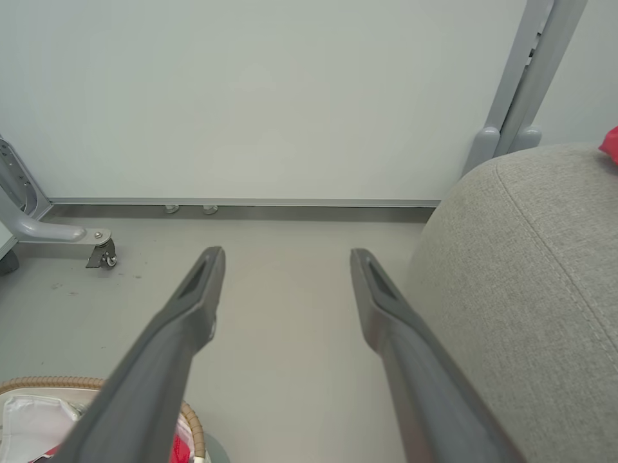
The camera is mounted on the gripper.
**Estimate the distance between the camera and point 510,197. Report lengths in centimetres. Return JSON.**
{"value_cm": 28.9}

**Estimate the distance between the camera and point 365,258. Report lengths in centimetres. Return JSON.**
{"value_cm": 10.4}

**Estimate the distance between the camera and point 40,436. Report lengths in centimetres. Return JSON.**
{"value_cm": 34.1}

**Estimate the distance between the camera and point 552,310. Report lengths in centimetres. Return JSON.**
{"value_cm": 21.8}

**Estimate the distance between the camera and point 248,108. Report lengths in centimetres. Return JSON.**
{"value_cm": 55.2}

**Estimate the distance between the camera and point 440,195. Report lengths in centimetres. Return JSON.**
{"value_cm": 67.5}

**How far is point 579,59 from me, looking through this camera? Report lengths in centimetres. Return JSON.**
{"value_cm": 49.5}

